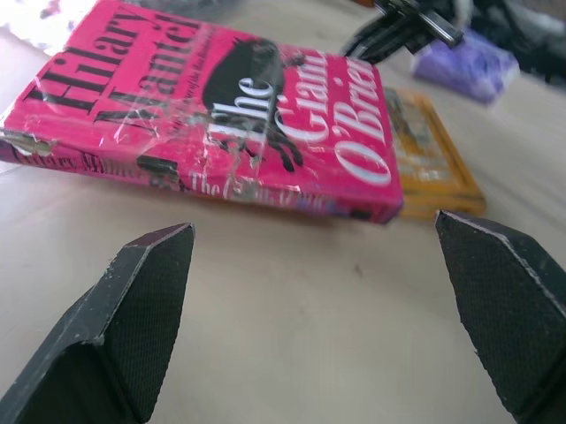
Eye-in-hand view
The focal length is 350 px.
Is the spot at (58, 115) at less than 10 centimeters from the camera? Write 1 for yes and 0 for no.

0

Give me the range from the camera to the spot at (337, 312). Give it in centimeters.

About 18.5 centimeters

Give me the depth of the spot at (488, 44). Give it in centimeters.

About 43.4 centimeters

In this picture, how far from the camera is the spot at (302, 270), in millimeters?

About 195 millimeters

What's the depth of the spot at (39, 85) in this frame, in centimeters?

About 17.8 centimeters

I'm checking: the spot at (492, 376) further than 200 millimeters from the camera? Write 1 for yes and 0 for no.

0

